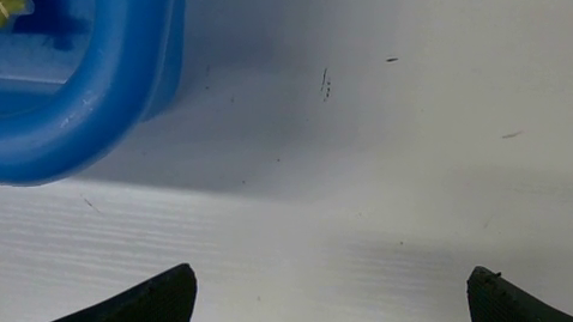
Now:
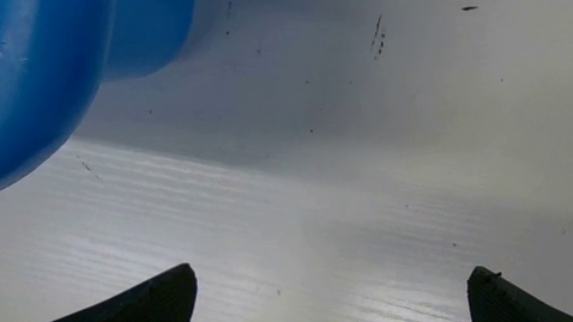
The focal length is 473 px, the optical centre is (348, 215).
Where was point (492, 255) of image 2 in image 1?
[432, 249]
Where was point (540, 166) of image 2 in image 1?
[460, 175]
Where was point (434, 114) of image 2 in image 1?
[374, 140]
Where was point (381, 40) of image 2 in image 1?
[328, 86]
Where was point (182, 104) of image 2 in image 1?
[171, 145]
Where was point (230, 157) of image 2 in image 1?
[212, 186]
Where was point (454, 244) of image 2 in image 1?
[402, 243]
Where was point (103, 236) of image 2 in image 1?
[102, 263]
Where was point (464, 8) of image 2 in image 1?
[388, 60]
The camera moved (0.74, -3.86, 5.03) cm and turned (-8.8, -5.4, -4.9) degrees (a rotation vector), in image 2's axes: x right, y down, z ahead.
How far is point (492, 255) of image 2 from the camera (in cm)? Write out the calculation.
In image 1: (432, 249)
Lens distortion: small
With the camera's turn undone = (432, 249) rotated by (8.8, 5.4, 4.9) degrees = (479, 185)
Parallax in y = 185 - 255 = -70 px
Pixels from centre = 185 - 215 = -30 px
Depth = (focal length * move down - pixels from centre * move ahead) / parallax = (473 * (-3.86) - (-30) * 5.03) / (-70) = (-1825.78 - (-150.9)) / (-70) = -1674.88 / (-70) = 23.9 cm
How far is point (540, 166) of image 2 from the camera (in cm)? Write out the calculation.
In image 1: (460, 175)
Lens distortion: small
With the camera's turn undone = (460, 175) rotated by (8.8, 5.4, 4.9) degrees = (518, 110)
Parallax in y = 110 - 166 = -56 px
Pixels from centre = 110 - 215 = -105 px
Depth = (focal length * move down - pixels from centre * move ahead) / parallax = (473 * (-3.86) - (-105) * 5.03) / (-56) = (-1825.78 - (-528.15)) / (-56) = -1297.63 / (-56) = 23.2 cm
